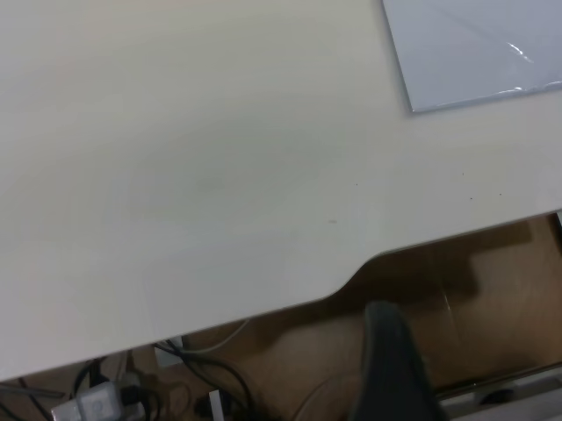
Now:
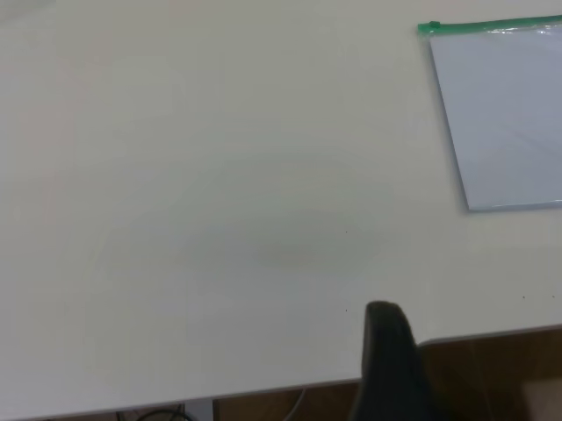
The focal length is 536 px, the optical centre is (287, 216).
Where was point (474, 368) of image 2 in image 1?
[424, 248]
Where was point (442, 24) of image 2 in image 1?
out of view
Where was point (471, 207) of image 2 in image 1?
[414, 109]
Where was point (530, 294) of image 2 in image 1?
[477, 195]
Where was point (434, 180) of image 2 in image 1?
[374, 83]
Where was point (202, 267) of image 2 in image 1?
[135, 206]
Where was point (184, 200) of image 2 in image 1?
[104, 133]
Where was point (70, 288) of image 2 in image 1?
out of view
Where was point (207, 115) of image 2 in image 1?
[115, 28]
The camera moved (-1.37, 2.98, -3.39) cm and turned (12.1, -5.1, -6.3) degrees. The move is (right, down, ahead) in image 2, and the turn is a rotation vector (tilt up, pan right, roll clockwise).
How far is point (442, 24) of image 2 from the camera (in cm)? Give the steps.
Same point in image 1: out of view, so can't triangulate
Depth ≈ 60.5 cm
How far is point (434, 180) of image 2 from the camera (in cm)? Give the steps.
Same point in image 1: (374, 83)
Lens distortion: small
With the camera's turn undone = (374, 83) rotated by (-12.1, 5.1, 6.3) degrees = (429, 210)
Disparity in y = 210 − 180 = 30 px
Pixels from centre = 210 − 216 = -6 px
Depth = (focal length × move down − pixels from centre × move ahead) / disparity = (536 × 2.98 − (-6) × (-3.39)) / 30 = (1597.28 − 20.34) / 30 = 1576.94 / 30 = 52.6 cm
